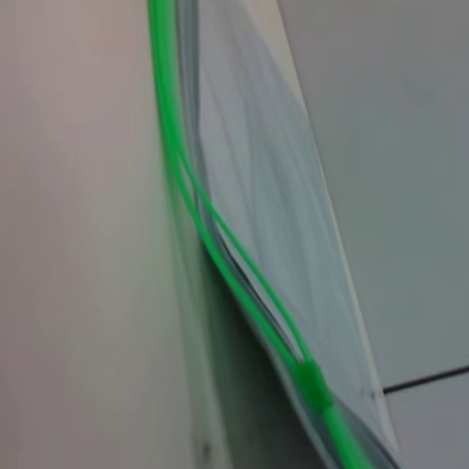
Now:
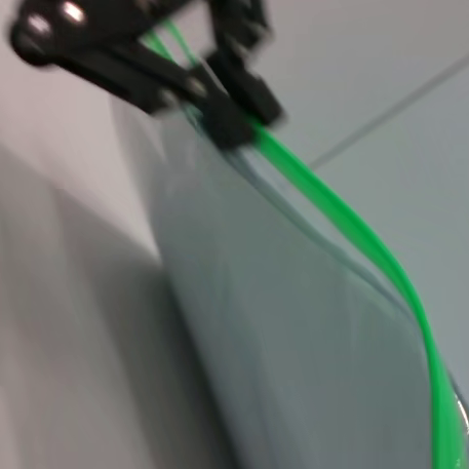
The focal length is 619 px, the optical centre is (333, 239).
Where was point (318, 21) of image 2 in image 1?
out of view
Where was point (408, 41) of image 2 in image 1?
out of view
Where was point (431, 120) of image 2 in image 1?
out of view
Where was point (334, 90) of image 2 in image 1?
out of view
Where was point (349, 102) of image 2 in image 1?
out of view
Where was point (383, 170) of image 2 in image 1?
out of view
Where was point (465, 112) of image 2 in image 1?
out of view
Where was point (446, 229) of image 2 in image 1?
out of view
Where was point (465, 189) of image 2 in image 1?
out of view
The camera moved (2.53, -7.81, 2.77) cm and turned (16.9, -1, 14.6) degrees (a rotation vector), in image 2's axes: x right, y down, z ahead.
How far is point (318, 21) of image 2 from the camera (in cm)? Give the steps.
In image 1: out of view, so can't triangulate
Depth by eye ≈ 61.3 cm
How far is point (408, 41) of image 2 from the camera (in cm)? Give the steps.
In image 1: out of view, so can't triangulate
Depth by eye ≈ 56.9 cm
